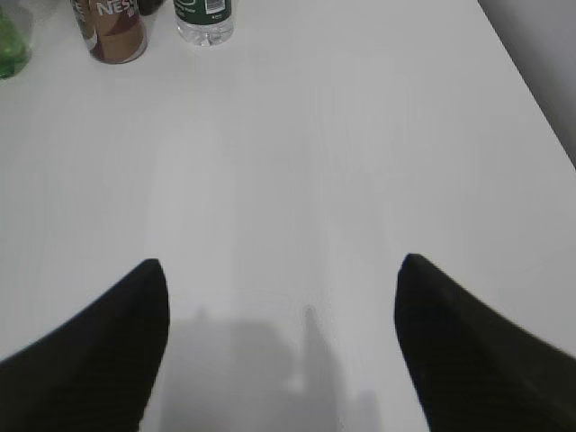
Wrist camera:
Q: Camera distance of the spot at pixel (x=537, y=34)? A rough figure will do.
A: 49 cm.
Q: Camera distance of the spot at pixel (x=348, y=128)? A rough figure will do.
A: 40 cm.
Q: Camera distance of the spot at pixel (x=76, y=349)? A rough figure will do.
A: 8 cm.
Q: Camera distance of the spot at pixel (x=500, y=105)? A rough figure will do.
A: 42 cm.
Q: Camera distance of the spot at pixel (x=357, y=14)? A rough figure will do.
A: 50 cm.
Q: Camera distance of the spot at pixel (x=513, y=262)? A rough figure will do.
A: 33 cm.
